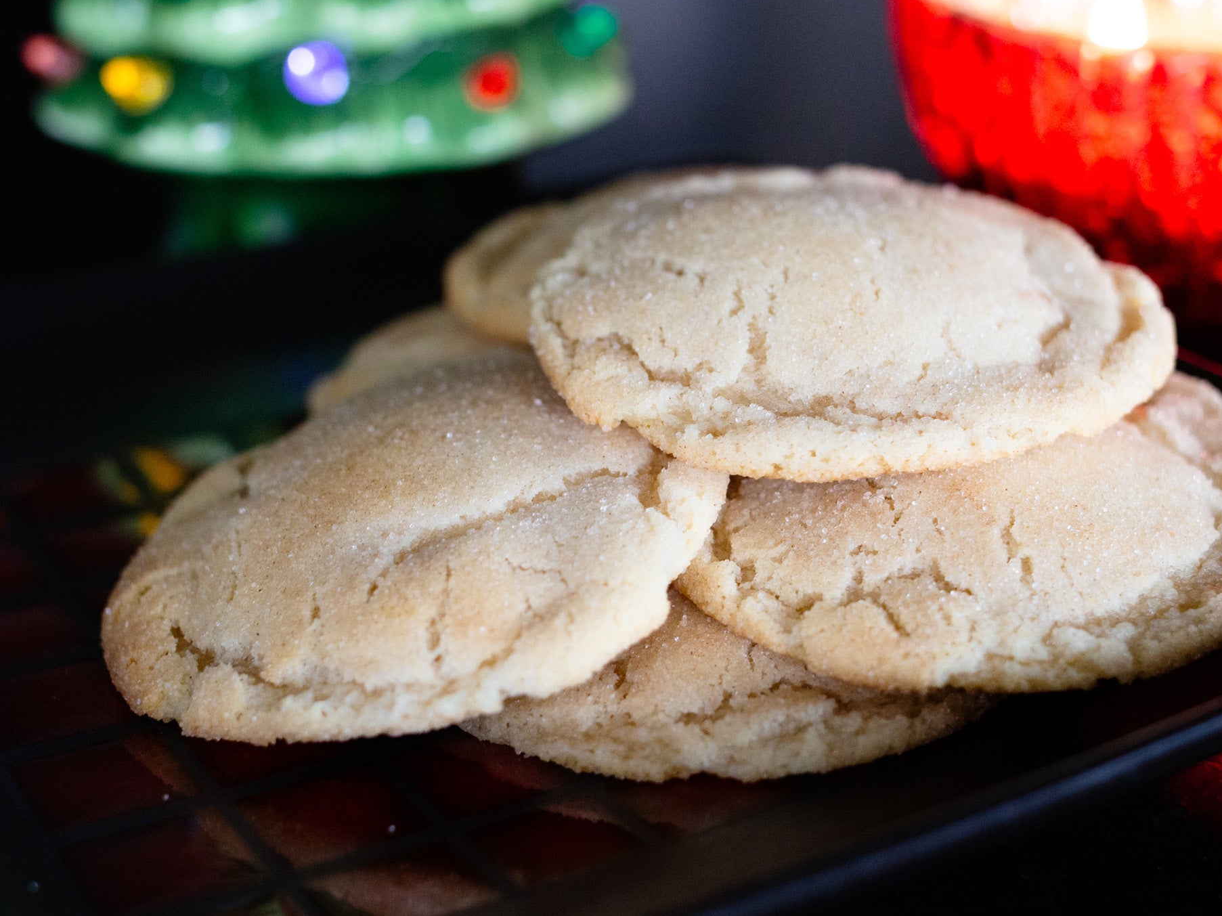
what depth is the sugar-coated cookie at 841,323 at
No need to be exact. 26 centimetres.
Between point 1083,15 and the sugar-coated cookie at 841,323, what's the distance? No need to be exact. 9 centimetres.
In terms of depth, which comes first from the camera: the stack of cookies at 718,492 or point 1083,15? The stack of cookies at 718,492.
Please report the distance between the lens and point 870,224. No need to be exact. 27 centimetres.
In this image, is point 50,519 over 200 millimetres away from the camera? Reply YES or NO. YES.
